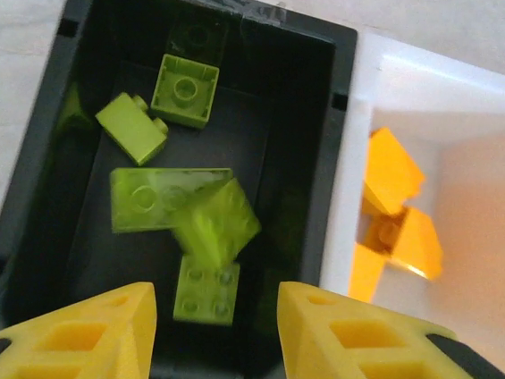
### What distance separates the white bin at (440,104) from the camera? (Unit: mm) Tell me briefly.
Around 177 mm.

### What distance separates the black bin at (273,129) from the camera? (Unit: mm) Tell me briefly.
Around 210 mm.

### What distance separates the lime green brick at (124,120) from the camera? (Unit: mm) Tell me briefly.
Around 175 mm.

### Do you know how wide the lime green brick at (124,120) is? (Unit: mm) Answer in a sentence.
I'd estimate 20 mm.

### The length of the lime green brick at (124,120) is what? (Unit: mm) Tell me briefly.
around 34 mm

